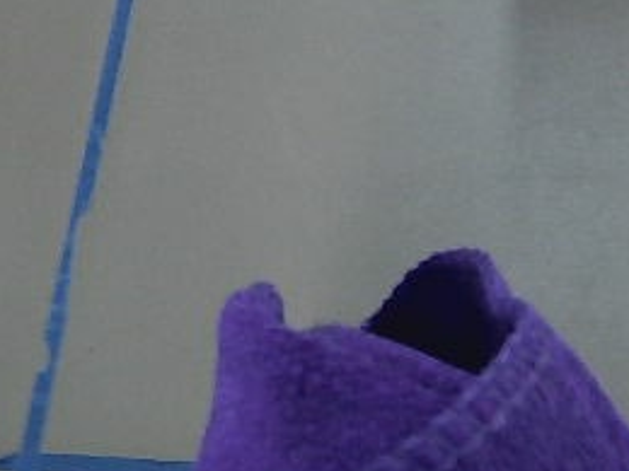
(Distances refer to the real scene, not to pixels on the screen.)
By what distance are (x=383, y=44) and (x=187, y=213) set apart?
0.133 m

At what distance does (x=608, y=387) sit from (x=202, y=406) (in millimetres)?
186

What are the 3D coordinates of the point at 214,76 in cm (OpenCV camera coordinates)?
(-5.2, -8.2, 59.7)

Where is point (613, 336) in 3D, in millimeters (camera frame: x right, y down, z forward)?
(134, 45, 496)

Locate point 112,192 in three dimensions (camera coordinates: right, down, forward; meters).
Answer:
(-0.103, -0.022, 0.578)

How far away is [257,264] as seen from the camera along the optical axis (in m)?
0.544

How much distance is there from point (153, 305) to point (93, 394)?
0.052m

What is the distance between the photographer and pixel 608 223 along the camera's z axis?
52.0 cm

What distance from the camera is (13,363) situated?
0.547 meters

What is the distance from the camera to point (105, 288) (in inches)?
21.83

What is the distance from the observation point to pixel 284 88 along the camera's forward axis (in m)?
0.586

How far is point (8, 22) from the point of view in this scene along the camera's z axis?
63.7cm

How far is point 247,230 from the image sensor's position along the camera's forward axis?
21.78 inches

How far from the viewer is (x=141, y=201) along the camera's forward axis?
0.572 meters

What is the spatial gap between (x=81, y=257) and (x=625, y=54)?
11.29 inches

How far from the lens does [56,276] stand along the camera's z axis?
563 millimetres
